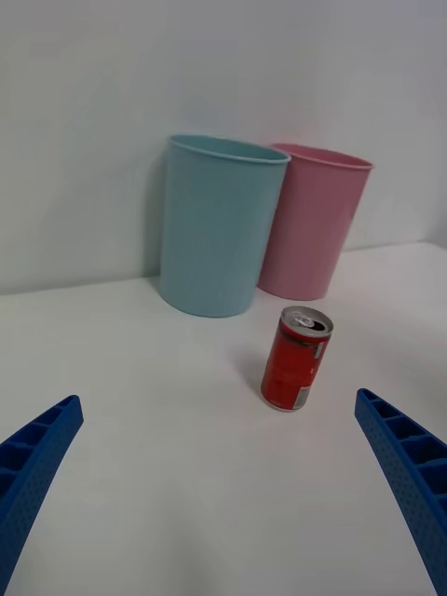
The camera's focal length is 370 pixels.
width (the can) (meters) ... 0.048
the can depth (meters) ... 0.356
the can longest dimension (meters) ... 0.112
